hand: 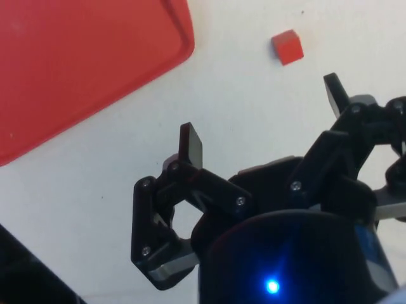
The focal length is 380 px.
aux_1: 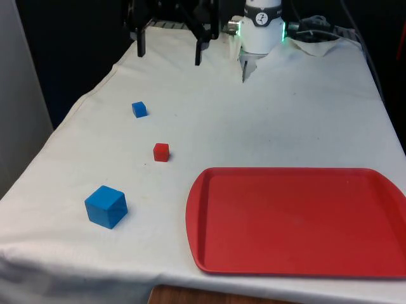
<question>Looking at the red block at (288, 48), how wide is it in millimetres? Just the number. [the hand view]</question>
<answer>31</answer>
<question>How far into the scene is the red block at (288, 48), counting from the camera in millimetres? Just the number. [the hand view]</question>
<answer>480</answer>
